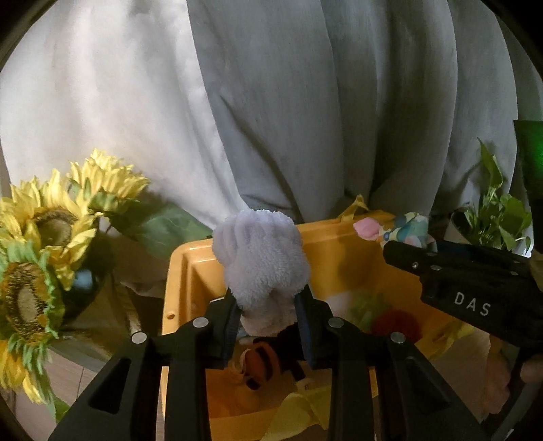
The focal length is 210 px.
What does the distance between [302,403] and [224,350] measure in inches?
2.12

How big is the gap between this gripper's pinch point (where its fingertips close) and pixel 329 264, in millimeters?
157

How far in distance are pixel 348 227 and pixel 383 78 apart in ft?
0.801

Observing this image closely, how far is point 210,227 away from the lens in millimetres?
263

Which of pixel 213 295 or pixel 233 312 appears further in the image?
pixel 213 295

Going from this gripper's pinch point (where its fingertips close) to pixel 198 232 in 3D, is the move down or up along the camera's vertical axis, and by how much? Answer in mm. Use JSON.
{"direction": "up", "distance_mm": 33}

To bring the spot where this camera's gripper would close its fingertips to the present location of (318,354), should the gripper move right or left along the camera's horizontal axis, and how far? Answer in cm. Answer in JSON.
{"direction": "right", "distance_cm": 1.8}

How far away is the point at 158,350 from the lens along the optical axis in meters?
0.063

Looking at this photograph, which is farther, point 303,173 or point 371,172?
point 371,172

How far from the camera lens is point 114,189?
0.435 feet

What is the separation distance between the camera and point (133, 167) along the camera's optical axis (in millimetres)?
190

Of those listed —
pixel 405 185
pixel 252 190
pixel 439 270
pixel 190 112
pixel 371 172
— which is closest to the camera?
pixel 439 270

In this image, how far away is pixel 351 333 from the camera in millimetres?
67

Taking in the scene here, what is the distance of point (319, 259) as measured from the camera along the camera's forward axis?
256mm

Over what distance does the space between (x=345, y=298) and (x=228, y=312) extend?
0.846 ft

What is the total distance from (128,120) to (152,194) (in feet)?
0.310

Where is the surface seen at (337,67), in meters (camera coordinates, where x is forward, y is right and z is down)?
(0.162, 0.073, -0.173)

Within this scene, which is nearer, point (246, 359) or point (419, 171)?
point (246, 359)

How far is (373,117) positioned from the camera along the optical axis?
205 millimetres

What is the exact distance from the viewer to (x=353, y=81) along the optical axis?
171 millimetres

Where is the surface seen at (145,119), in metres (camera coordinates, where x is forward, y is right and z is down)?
(0.160, -0.123, -0.111)

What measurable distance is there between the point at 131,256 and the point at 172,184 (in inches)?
5.03

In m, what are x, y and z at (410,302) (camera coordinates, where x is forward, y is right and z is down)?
(0.217, 0.187, 0.094)

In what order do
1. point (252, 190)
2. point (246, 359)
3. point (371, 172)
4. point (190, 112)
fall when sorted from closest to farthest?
point (246, 359), point (190, 112), point (371, 172), point (252, 190)

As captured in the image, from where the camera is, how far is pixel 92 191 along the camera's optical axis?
0.378 feet

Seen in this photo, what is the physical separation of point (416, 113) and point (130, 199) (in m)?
0.331

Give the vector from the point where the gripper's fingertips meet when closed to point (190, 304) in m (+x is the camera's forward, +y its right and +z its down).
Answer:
(0.036, -0.068, 0.029)
